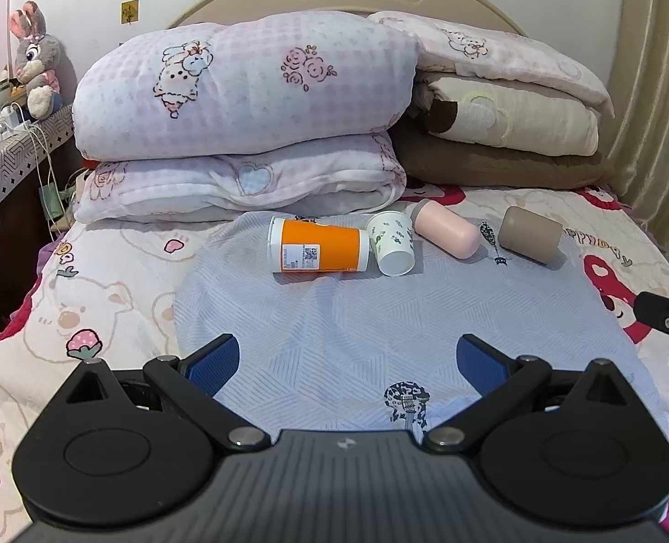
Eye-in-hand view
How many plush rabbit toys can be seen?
Just one
State how much farther from the camera the brown cup at 529,234 is than the light blue cloth at 321,323. I need it in centimeters. Just the number.
7.5
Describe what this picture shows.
A black gripper points at a row of cups lying on their sides on a bed, with folded bedding piled up behind them.
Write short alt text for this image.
Gripper facing cups on a bed
